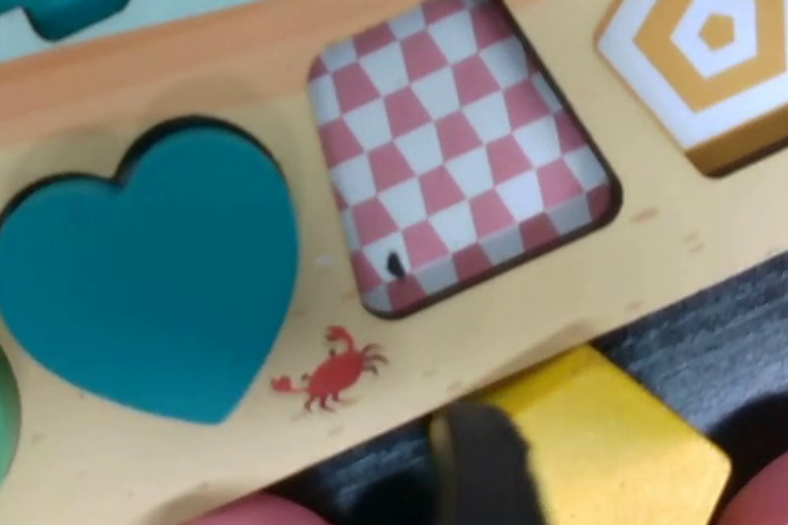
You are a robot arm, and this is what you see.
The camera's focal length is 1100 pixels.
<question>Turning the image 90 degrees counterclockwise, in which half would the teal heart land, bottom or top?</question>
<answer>bottom</answer>
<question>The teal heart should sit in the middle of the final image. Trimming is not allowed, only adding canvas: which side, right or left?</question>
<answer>left</answer>
